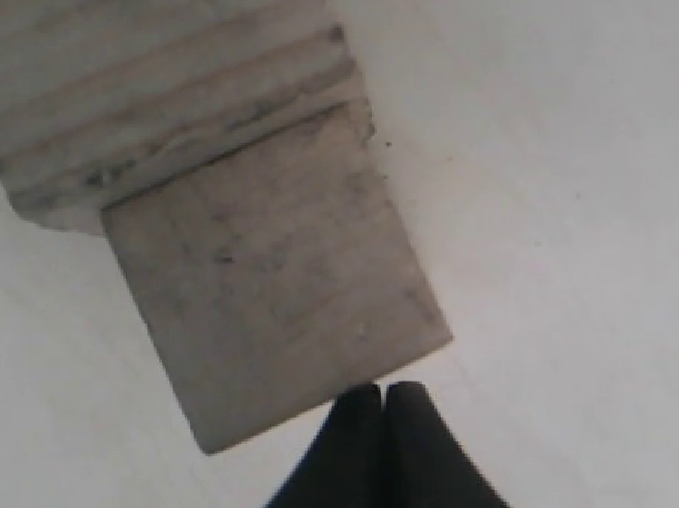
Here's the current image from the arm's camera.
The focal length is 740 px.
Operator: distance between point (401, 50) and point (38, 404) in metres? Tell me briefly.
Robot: Point (401, 50) and point (38, 404) sit about 0.098m from each other.
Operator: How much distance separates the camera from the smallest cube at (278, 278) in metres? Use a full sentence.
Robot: As far as I can tell, the smallest cube at (278, 278) is 0.101m from the camera.
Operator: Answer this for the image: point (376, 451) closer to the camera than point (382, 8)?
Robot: Yes.
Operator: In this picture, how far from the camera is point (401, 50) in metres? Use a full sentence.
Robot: The distance from the camera to point (401, 50) comes out to 0.141m.
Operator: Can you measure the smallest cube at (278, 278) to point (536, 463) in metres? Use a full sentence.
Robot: Taking depth into account, the smallest cube at (278, 278) and point (536, 463) are 0.068m apart.
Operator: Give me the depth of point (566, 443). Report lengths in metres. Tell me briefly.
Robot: The camera sees point (566, 443) at a depth of 0.137m.
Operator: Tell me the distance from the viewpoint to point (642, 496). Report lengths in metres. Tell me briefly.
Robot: Measured from the camera, point (642, 496) is 0.135m away.
